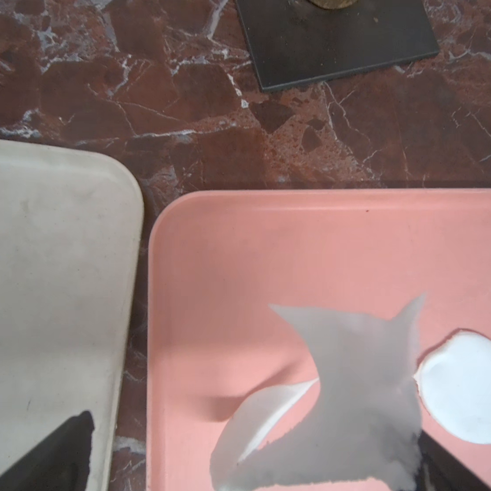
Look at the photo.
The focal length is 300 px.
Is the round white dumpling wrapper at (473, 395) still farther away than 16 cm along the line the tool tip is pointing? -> No
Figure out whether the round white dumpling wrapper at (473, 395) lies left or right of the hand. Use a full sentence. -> Horizontally, the round white dumpling wrapper at (473, 395) is offset from the gripper to the right.
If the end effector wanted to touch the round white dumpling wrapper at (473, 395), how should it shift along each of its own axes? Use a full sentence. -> In the end effector's own frame, reaching the round white dumpling wrapper at (473, 395) takes a move of 14.9 cm right, 6.4 cm down and 6.8 cm forward.
